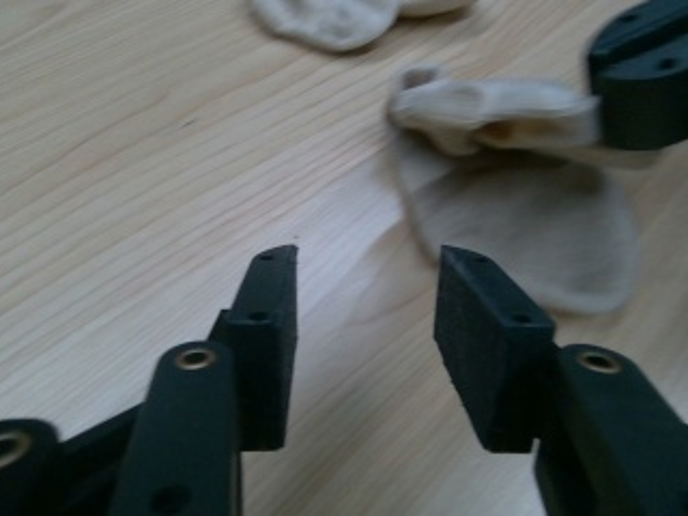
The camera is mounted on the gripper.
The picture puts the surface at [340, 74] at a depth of 21.2 centimetres.
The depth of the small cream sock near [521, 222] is 17.2 centimetres.
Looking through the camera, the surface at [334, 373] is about 13.7 centimetres away.
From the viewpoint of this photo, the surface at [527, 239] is 16.8 centimetres away.
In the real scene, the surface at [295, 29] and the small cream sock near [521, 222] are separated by 13.6 centimetres, point to point.
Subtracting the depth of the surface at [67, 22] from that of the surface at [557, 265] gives -5.5 centimetres.
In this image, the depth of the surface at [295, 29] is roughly 21.7 centimetres.
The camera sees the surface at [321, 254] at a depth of 15.9 centimetres.
